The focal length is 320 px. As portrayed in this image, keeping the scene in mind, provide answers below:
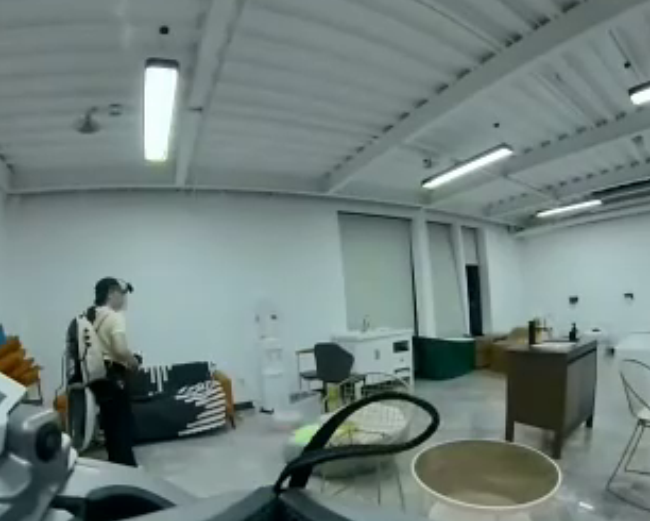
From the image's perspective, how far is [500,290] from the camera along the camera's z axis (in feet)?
18.233

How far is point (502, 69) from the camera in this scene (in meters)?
2.153

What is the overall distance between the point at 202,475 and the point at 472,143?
4.155m

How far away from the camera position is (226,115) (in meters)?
2.737

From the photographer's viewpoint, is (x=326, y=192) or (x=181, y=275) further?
(x=326, y=192)

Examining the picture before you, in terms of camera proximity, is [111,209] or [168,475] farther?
[111,209]

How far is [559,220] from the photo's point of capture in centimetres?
525.4

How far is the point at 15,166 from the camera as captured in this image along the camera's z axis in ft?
8.393

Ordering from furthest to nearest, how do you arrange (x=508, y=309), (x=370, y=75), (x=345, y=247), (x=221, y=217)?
1. (x=508, y=309)
2. (x=345, y=247)
3. (x=221, y=217)
4. (x=370, y=75)

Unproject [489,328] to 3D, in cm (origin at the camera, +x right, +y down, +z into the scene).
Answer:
(289.8, 108.1, 532.4)

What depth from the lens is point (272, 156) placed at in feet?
11.858

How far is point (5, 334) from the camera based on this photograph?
7.628 feet

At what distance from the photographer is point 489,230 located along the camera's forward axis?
5748mm

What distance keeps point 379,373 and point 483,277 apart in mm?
2973

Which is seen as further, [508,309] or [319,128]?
[508,309]

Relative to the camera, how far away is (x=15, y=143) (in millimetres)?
2245

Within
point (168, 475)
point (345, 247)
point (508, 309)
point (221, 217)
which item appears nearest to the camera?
point (168, 475)

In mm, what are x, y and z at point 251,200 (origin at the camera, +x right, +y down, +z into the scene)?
(-905, -767, 4031)

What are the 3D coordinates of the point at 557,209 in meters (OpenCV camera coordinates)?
(3.850, -0.981, 4.974)

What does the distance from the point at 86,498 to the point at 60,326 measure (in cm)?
383.9

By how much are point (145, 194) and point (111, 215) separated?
18.39 inches

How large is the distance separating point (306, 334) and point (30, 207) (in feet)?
12.098

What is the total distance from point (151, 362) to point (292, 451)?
1.979m
